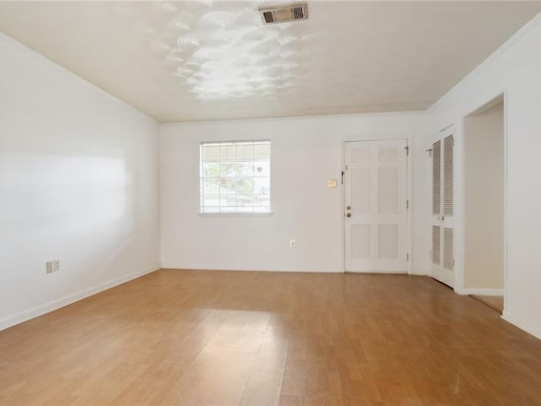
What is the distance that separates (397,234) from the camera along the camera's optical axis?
5.16 metres

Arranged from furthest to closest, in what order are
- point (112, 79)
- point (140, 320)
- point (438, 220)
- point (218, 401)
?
1. point (438, 220)
2. point (112, 79)
3. point (140, 320)
4. point (218, 401)

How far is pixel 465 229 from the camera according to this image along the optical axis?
154 inches

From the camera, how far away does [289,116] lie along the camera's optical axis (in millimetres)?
5315

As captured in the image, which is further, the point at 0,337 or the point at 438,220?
the point at 438,220

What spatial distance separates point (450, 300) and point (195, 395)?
3.20 meters

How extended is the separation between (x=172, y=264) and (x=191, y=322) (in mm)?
2876

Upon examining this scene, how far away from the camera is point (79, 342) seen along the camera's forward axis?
2485 millimetres

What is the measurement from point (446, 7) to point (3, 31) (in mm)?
3736

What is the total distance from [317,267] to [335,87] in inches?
114

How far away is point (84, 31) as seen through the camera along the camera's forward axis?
8.76 ft

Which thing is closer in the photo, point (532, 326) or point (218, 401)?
point (218, 401)

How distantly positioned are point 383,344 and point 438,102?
3.71m

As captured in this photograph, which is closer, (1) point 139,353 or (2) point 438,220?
(1) point 139,353

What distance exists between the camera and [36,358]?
2.20 meters

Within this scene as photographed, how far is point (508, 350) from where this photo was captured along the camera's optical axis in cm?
244

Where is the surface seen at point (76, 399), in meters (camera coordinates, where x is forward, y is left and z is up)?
(1.74, 1.12, -1.13)

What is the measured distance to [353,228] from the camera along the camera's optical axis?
526cm

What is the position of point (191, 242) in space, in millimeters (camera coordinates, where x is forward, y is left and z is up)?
(5586, 1441, -723)

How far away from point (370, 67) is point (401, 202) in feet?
8.18

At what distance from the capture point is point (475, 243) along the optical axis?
154 inches

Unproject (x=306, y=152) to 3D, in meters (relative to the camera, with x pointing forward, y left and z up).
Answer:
(5.35, -0.61, 0.88)

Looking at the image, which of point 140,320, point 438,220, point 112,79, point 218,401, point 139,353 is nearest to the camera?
point 218,401
